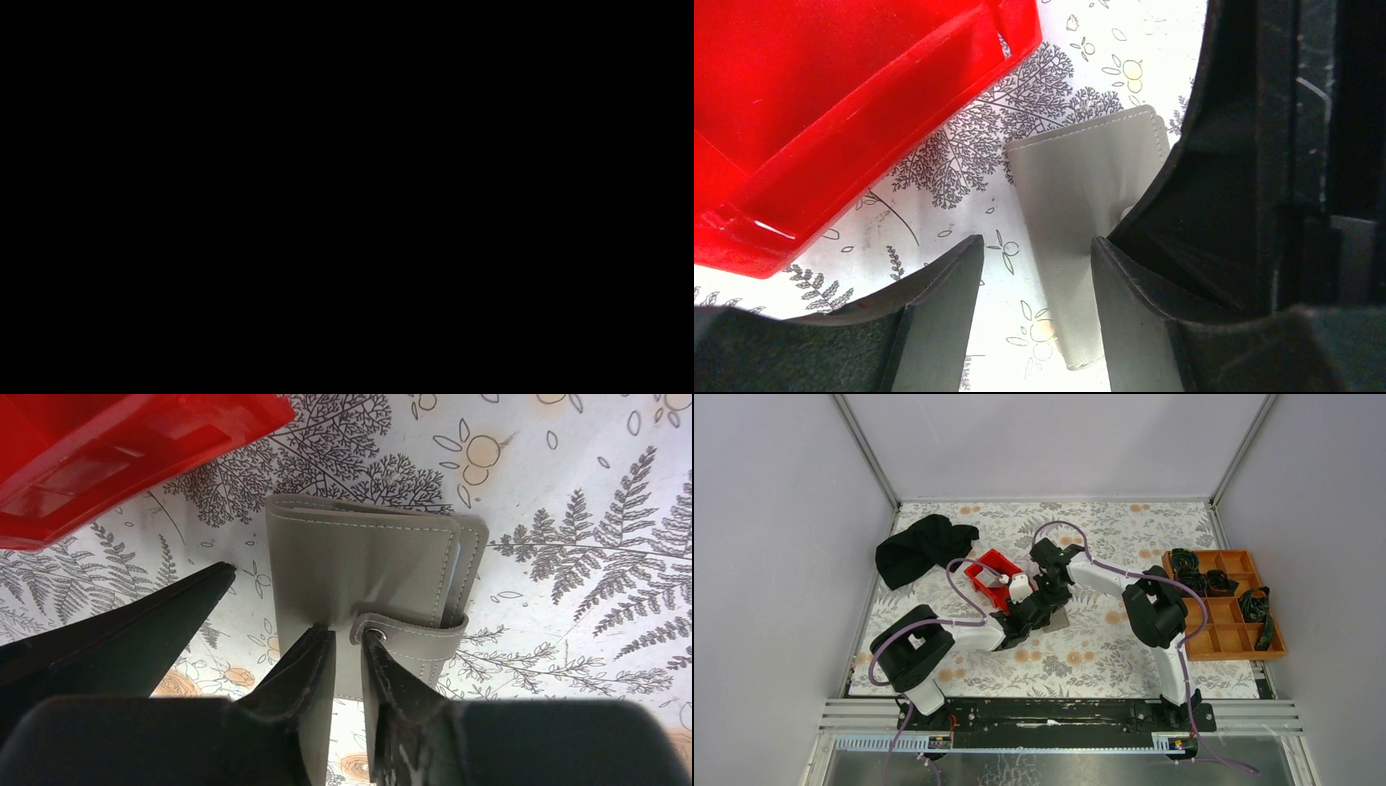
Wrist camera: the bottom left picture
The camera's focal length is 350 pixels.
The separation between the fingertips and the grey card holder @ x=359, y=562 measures 3.2 cm.
